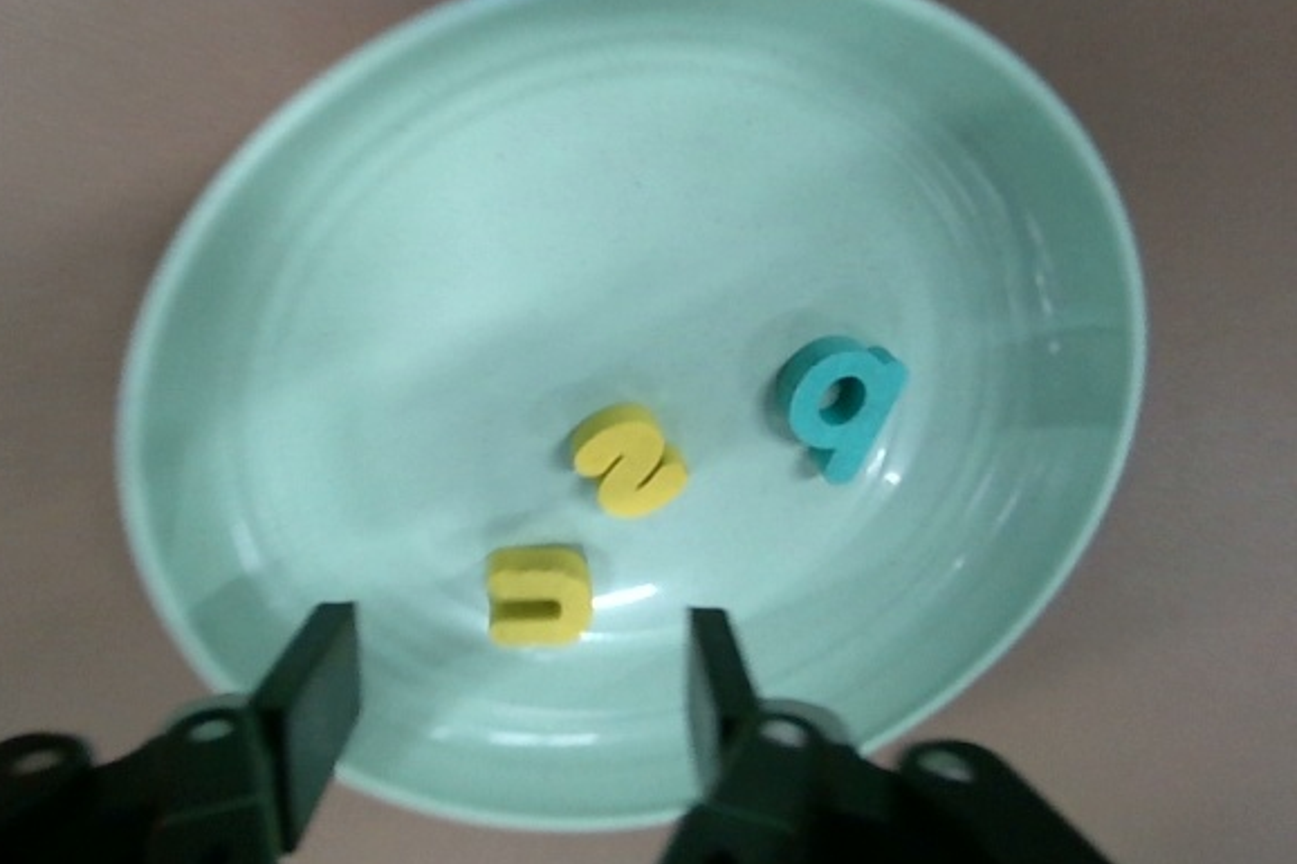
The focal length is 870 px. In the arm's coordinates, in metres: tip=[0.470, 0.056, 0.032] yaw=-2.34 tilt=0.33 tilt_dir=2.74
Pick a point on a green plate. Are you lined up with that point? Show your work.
Green plate: pixel (535, 151)
Going straight down, the gripper lands at: (514, 532)
Error right in the image ≈ 0.008 m
Error up in the image ≈ 0.087 m
Image right, in the arm's axes = (cos(yaw), sin(yaw)) = (cos(-2.34), sin(-2.34)) = (-0.696, -0.718)
Image up, in the arm's axes = (-sin(yaw), cos(yaw)) = (0.718, -0.696)
Move = error right × image right + error up × image up = 0.008 × (-0.696, -0.718) + 0.087 × (0.718, -0.696) = (0.057, -0.066) m
Target = tip + move = (0.470, 0.056) + (0.057, -0.066) = (0.527, -0.010) m
Length of the move = √(0.057² + (-0.066)²) = 0.087 m
Lined up (within 0.02 m)? 0.087 ≥ 0.02, so no
